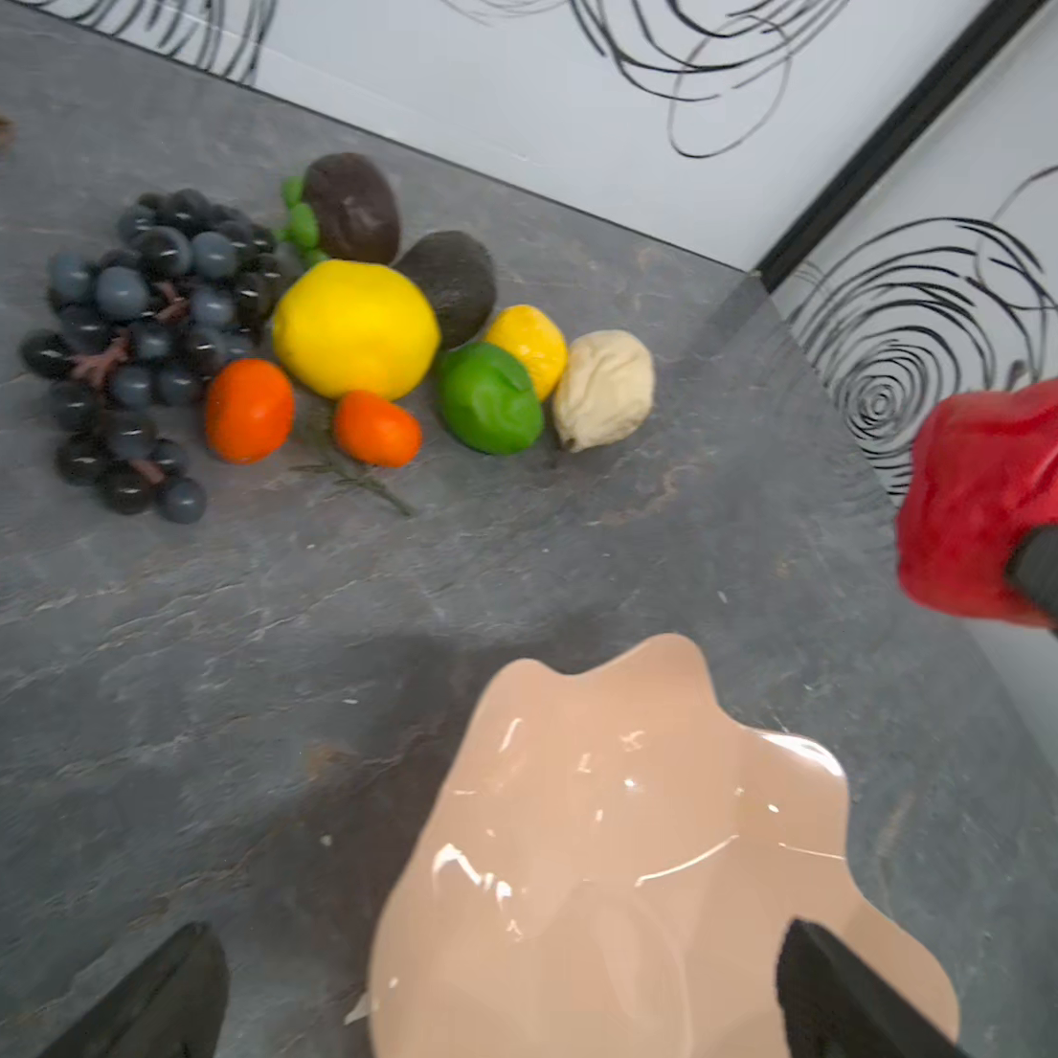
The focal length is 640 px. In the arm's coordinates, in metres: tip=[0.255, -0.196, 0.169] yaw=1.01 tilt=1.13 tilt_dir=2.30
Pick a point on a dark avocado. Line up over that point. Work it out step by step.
Dark avocado: at (449, 269)
Where the gripper would land: (250, 1006)
Error right in the picture ≈ 0.031 m
Error up in the picture ≈ 0.335 m
Picture right, in the arm's axes = (cos(yaw), sin(yaw)) = (cos(1.01), sin(1.01)) = (0.532, 0.847)
Picture up, in the arm's axes = (-sin(yaw), cos(yaw)) = (-0.847, 0.532)
Move = error right · picture right + error up · picture up = 0.031 · (0.532, 0.847) + 0.335 · (-0.847, 0.532) = (-0.267, 0.204) m
Target = tip + move = (0.255, -0.196) + (-0.267, 0.204) = (-0.012, 0.008) m
Length of the move = √((-0.267)² + 0.204²) = 0.336 m
Already lined up (within 0.02 m)? 0.336 ≥ 0.02, so no
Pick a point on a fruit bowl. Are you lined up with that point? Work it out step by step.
Fruit bowl: at (635, 835)
Where the gripper would land: (250, 1006)
Error right in the picture ≈ 0.156 m
Error up in the picture ≈ 0.064 m
Picture right, in the arm's axes = (cos(yaw), sin(yaw)) = (cos(1.01), sin(1.01)) = (0.532, 0.847)
Picture up, in the arm's axes = (-sin(yaw), cos(yaw)) = (-0.847, 0.532)
Move = error right · picture right + error up · picture up = 0.156 · (0.532, 0.847) + 0.064 · (-0.847, 0.532) = (0.029, 0.166) m
Target = tip + move = (0.255, -0.196) + (0.029, 0.166) = (0.284, -0.030) m
Length of the move = √(0.029² + 0.166²) = 0.169 m
Lined up (within 0.02 m)? 0.169 ≥ 0.02, so no
